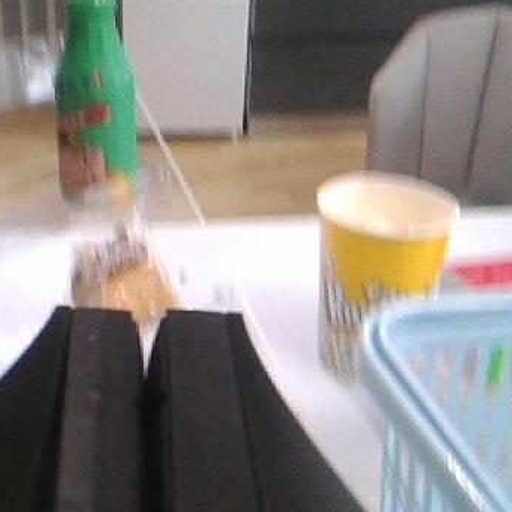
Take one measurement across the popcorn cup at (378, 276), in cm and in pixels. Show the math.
True span ≈ 9.9 cm
Endpoints: (321, 277), (438, 275)
Apparent span = √((438 − 321)² + (277 − 275)²) = 117 px
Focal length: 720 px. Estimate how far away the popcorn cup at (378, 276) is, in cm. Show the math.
Distance = focal length × true span ÷ apparent span = 720 × 9.9 ÷ 117 = 60.9 cm
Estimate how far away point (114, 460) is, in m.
0.08
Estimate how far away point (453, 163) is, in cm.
178.9
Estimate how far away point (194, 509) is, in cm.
7.1
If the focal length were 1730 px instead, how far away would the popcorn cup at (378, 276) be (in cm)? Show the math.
Distance = focal length × true span ÷ apparent span = 1730 × 9.9 ÷ 117 = 146.4 cm
